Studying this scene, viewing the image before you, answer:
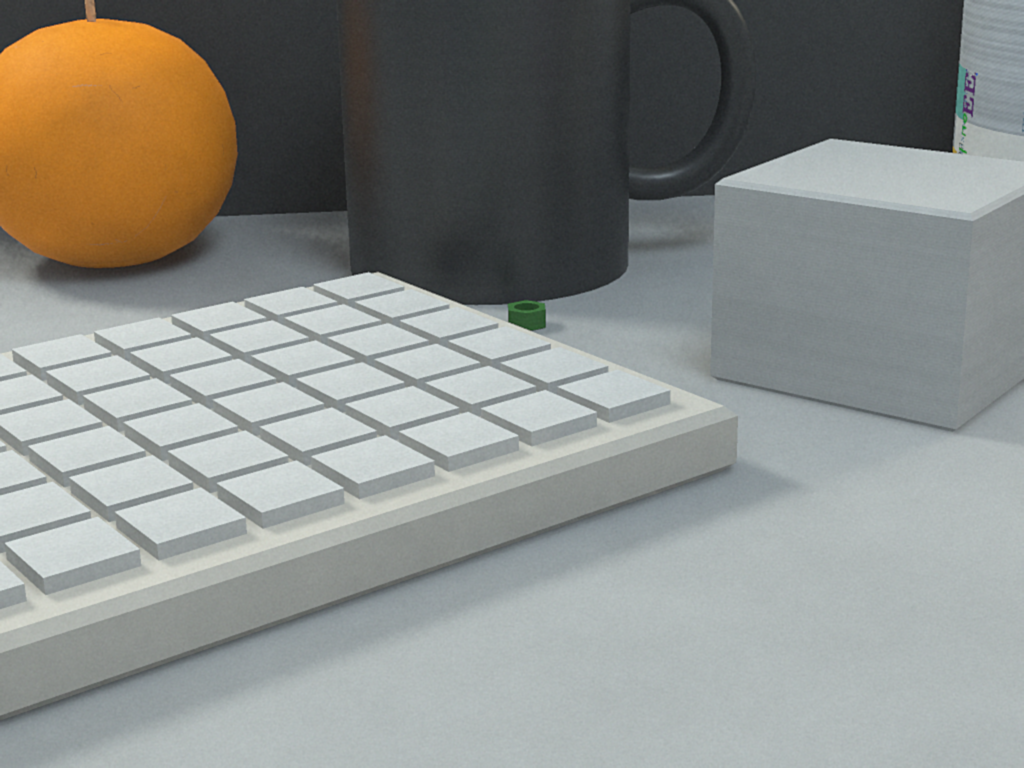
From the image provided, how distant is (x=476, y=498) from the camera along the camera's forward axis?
0.944 ft

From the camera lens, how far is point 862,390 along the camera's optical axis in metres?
0.35

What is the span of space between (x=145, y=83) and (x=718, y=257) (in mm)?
173

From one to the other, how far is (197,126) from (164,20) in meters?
0.08

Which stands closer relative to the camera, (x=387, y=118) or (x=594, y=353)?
(x=594, y=353)

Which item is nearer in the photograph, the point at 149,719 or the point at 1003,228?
the point at 149,719

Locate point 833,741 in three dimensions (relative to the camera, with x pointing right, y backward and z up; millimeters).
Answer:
(46, -235, -51)

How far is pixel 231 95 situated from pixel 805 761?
13.84 inches

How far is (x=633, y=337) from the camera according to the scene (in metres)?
0.41

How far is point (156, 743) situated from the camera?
237 mm

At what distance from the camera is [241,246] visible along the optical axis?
0.50 metres

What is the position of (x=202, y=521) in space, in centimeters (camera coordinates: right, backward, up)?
(-5.1, -26.9, -2.3)

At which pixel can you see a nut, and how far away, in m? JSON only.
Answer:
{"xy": [527, 315], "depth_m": 0.413}

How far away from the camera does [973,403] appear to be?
0.35 meters

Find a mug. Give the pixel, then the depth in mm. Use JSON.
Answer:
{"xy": [510, 140], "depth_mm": 423}

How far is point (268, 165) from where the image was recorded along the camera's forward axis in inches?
20.90

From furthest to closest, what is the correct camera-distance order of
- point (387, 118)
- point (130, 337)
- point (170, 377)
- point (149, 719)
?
1. point (387, 118)
2. point (130, 337)
3. point (170, 377)
4. point (149, 719)

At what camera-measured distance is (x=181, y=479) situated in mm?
286

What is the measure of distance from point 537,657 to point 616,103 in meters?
0.22
